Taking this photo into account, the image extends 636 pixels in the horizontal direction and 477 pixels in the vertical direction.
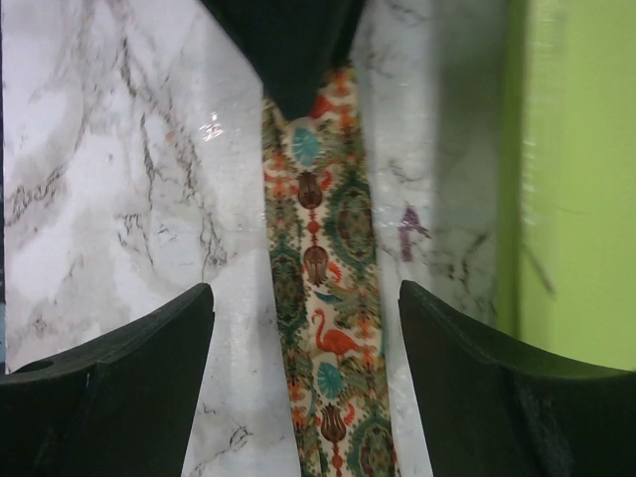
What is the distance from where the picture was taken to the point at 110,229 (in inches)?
7.76

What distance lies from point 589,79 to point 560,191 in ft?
0.180

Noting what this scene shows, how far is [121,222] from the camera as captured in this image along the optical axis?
19.7 cm

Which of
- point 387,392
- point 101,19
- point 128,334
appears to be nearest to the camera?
point 128,334

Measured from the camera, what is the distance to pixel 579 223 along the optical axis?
18.3cm

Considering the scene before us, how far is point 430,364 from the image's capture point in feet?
0.351

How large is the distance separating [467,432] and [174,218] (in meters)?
0.163

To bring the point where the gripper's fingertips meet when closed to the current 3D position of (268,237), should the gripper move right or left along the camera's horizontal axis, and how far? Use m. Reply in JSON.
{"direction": "left", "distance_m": 0.019}

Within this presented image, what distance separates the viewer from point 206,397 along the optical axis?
0.194 m

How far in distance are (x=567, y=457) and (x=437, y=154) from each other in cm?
15.3

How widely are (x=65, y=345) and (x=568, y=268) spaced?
0.253 m

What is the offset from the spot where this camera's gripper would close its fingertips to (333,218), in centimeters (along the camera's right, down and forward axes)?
(1.2, -3.0, 2.9)

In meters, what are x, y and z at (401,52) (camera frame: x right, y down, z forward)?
(0.039, -0.092, 0.188)

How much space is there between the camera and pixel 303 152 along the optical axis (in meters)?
0.172

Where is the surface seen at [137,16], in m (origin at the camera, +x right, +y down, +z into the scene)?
(-0.094, -0.114, 0.197)

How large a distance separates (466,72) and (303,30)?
0.324 feet

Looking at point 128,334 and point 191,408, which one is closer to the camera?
point 128,334

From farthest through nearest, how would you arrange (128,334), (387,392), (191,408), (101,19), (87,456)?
(101,19)
(387,392)
(191,408)
(128,334)
(87,456)

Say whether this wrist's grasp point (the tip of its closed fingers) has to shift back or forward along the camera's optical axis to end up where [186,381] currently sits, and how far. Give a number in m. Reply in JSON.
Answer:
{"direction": "back", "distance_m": 0.029}

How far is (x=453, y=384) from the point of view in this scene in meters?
0.089

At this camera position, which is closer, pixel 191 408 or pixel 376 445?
pixel 191 408

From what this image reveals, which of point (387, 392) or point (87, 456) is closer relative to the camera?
point (87, 456)

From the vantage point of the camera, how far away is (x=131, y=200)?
0.197m

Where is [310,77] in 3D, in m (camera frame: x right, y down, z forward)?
(-0.004, -0.058, 0.139)

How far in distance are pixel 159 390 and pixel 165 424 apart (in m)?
0.011

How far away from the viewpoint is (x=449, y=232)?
18.7 cm

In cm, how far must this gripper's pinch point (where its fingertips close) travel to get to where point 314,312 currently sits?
3.5
